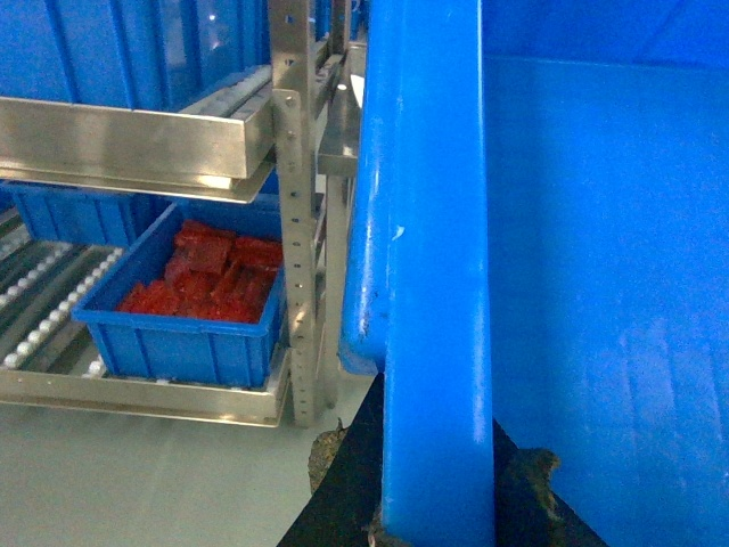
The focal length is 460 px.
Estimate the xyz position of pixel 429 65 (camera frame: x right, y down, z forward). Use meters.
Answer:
(0.009, -0.037, 0.079)

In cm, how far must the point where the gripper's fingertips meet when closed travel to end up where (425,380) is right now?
3.5

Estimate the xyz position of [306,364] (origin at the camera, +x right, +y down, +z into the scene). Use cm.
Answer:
(-15.3, 18.1, 103.6)

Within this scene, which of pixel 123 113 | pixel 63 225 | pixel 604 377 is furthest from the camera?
pixel 63 225

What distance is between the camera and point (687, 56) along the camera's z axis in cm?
26.9

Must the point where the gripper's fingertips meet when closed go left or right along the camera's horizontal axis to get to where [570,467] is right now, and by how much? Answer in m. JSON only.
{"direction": "right", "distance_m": 0.078}

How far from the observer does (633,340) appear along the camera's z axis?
234 mm

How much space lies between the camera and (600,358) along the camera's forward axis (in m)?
0.230

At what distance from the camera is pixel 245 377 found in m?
0.923

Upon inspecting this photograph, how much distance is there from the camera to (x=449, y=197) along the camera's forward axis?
2.82 inches

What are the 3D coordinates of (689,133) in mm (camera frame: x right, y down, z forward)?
(183, -88, 268)

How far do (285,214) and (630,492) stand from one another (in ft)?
2.192

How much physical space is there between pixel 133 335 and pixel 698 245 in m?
0.888

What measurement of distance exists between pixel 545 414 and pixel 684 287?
107 millimetres

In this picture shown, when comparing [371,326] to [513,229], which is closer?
[371,326]

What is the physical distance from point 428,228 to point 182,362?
0.936 metres

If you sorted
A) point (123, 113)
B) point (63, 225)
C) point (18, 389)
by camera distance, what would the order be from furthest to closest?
point (63, 225) → point (18, 389) → point (123, 113)

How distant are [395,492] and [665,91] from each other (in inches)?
11.72

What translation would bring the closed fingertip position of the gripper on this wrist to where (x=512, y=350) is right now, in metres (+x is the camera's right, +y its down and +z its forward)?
(0.056, 0.009, 0.118)

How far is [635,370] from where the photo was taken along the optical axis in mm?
230

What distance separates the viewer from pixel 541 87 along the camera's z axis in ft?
0.883

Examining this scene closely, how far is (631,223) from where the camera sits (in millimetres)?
253

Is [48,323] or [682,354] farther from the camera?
[48,323]

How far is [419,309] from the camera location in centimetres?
6.7

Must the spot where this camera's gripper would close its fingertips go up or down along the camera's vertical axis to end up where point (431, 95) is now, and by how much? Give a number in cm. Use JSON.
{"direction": "up", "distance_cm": 5.4}

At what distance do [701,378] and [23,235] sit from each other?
5.345 feet

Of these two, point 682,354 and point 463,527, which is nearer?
point 463,527
